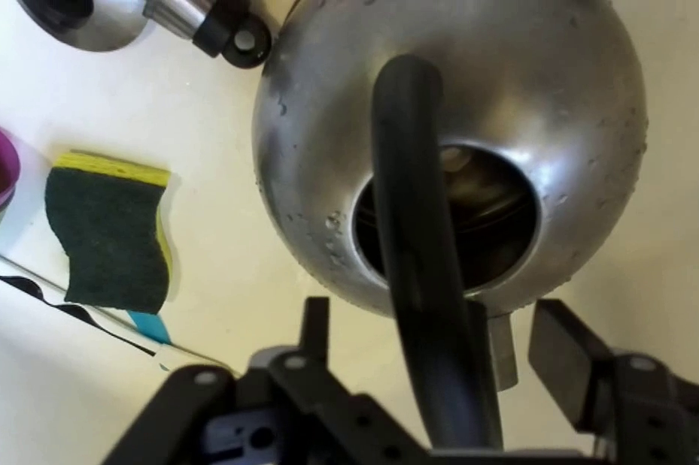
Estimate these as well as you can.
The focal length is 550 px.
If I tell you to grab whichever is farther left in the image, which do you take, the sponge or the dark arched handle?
The sponge
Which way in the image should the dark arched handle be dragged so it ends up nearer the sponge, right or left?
Left
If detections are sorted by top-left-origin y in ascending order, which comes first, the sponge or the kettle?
The kettle
